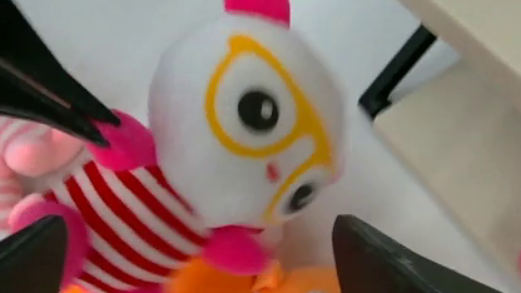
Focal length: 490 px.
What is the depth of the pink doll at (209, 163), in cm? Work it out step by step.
True span ≈ 15.6 cm
Edge pixels: (89, 292), (313, 53)
Span in the image = √((313 − 89)² + (292 − 53)²) = 328 px
Distance from the camera = focal length × true span / span in the image = 490 × 15.6 / 328 = 23.3 cm
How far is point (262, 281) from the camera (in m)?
0.360
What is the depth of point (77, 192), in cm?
22.2
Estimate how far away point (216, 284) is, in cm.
33.0
